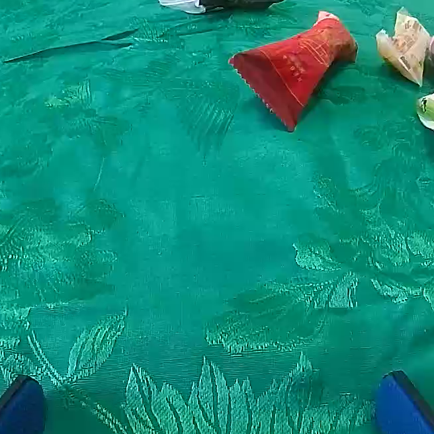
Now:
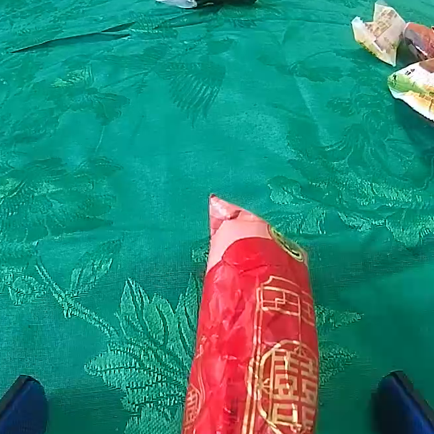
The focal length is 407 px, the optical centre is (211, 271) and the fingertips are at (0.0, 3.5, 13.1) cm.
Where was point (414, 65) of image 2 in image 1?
out of view
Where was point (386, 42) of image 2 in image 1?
[412, 59]
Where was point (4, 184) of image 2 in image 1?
out of view
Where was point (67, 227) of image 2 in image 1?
[62, 292]
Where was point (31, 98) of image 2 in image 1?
[23, 119]
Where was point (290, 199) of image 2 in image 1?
[318, 263]
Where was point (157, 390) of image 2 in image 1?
out of view
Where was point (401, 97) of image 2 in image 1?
out of view
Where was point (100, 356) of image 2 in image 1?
out of view
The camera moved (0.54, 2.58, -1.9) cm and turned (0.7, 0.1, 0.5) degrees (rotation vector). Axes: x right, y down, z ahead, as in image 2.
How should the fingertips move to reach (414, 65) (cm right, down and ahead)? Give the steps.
Same point in image 1: out of view, so can't triangulate
Depth: about 18.4 cm
Right of the camera: about 11.3 cm
Down from the camera: about -11.4 cm
Offset = (right, down, depth) - fingertips = (11.3, -11.4, 18.4) - (0.0, 3.5, 13.1) = (11.3, -14.9, 5.3) cm
Is that point where the fingertips would close? no
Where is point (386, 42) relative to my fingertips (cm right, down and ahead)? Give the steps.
Same point in image 1: (412, 59)
Lens distortion: too large to triangulate
Depth: about 23.4 cm
Right of the camera: about 12.3 cm
Down from the camera: about -16.1 cm
Offset = (right, down, depth) - fingertips = (12.3, -16.1, 23.4) - (0.0, 3.5, 13.1) = (12.3, -19.6, 10.3) cm
Is that point where the fingertips would close? no
